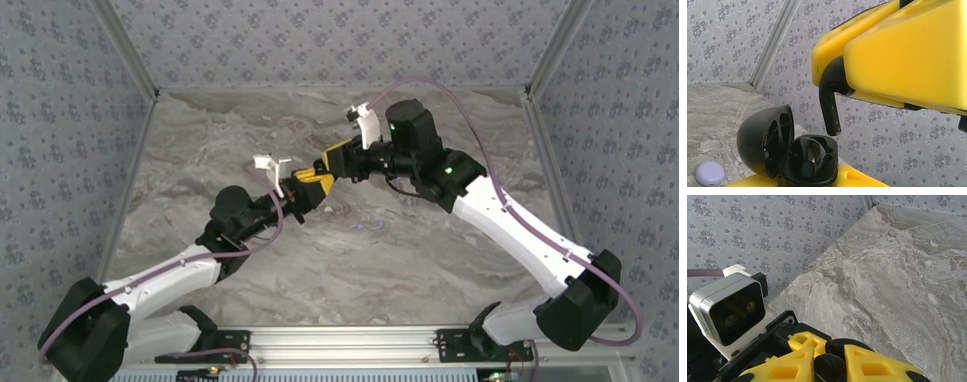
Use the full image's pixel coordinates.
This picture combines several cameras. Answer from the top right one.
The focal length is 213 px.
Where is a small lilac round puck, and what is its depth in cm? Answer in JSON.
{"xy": [710, 174], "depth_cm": 37.5}
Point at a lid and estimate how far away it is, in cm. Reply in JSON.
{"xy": [759, 138], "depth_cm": 6.9}
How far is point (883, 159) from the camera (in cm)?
70.6
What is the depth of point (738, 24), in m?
0.690
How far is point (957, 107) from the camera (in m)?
0.066
